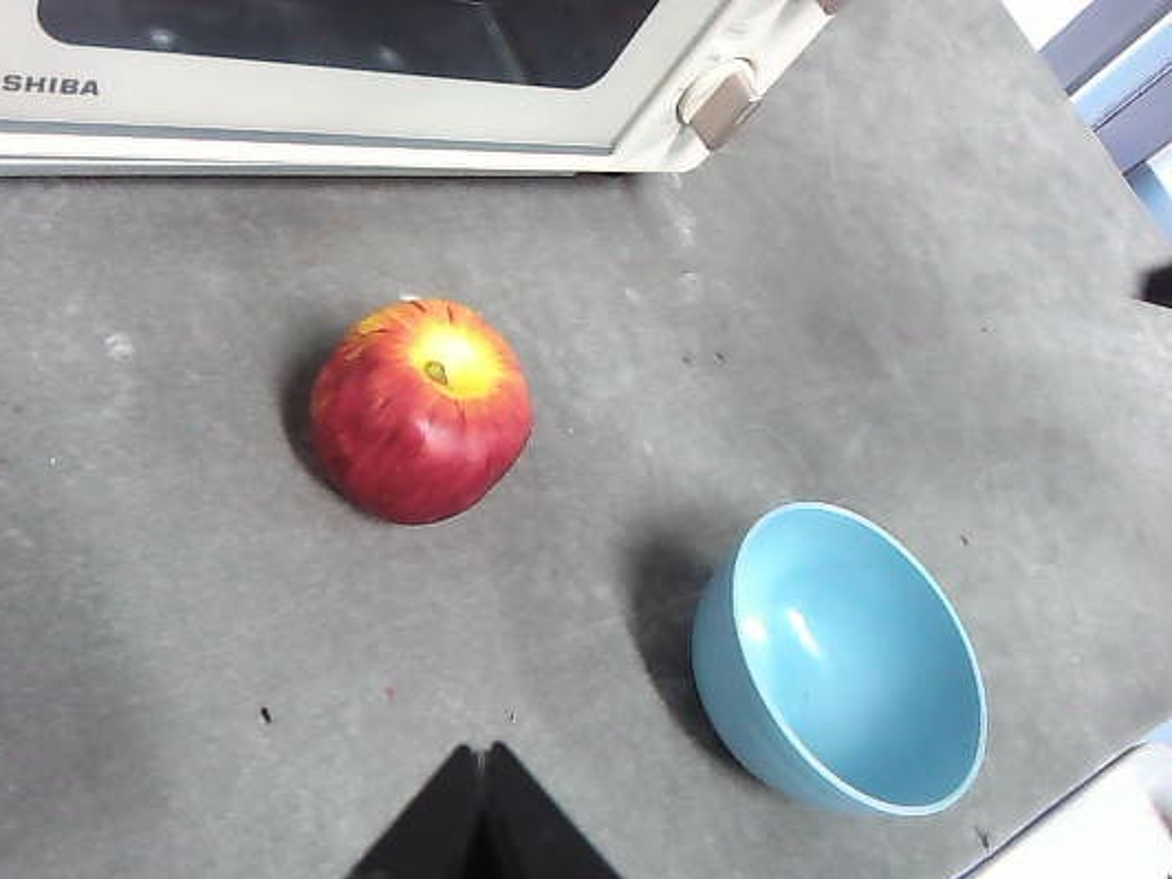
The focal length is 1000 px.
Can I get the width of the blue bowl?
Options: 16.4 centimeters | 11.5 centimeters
11.5 centimeters
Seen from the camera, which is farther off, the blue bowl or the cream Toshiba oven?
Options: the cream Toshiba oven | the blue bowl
the blue bowl
